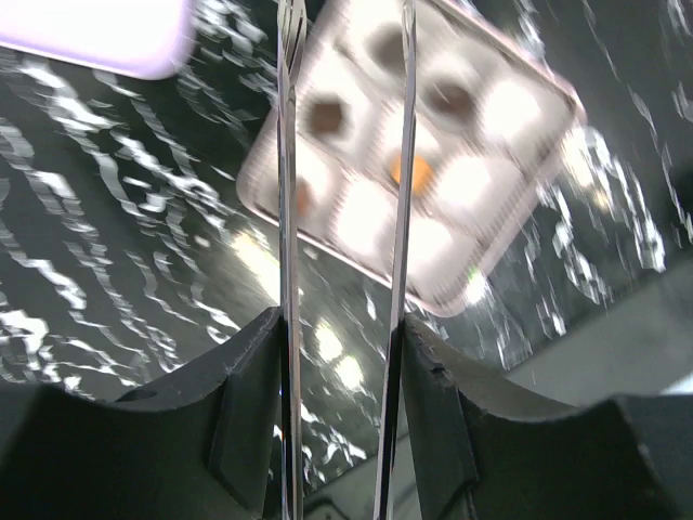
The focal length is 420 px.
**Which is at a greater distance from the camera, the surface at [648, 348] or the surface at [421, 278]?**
Of the two, the surface at [648, 348] and the surface at [421, 278], the farther is the surface at [648, 348].

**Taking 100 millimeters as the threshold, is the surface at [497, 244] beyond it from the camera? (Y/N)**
Y

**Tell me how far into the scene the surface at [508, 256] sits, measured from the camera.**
The surface at [508, 256] is at a depth of 371 millimeters.

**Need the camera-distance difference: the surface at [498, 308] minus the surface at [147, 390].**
The extra depth of the surface at [498, 308] over the surface at [147, 390] is 308 millimeters.

